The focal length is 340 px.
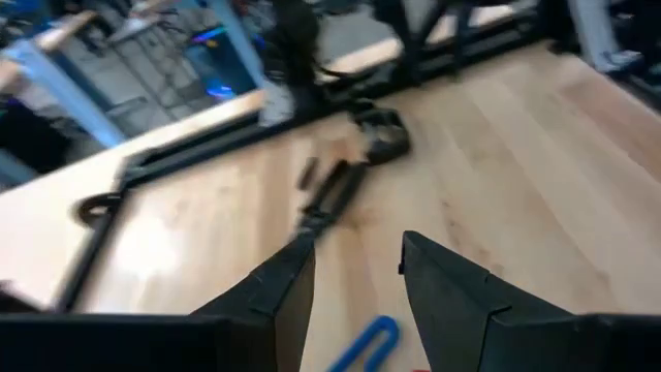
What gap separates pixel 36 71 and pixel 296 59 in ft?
8.002

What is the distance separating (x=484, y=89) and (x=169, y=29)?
2.261 metres

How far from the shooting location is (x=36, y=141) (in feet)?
9.383

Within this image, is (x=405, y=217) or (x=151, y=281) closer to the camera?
(x=405, y=217)

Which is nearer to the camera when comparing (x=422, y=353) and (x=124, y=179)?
(x=422, y=353)

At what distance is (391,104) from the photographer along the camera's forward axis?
19.32 inches

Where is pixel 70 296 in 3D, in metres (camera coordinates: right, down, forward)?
(-0.351, 0.144, 0.444)

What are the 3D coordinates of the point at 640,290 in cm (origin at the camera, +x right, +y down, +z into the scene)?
(22.5, 7.5, 24.2)

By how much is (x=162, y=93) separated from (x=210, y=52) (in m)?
1.171

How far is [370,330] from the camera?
0.286 metres

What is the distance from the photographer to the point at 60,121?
3.161 metres

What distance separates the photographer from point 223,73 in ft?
7.256

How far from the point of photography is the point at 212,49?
208.7 cm

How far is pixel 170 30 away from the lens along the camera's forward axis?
2.119 metres

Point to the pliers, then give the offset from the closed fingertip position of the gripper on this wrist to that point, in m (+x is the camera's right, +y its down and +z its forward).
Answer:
(333, 193), offset (-0.010, -0.013, 0.295)

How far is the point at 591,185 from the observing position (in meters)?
0.306

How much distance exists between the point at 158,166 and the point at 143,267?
0.659ft

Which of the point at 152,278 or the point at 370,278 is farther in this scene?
the point at 152,278
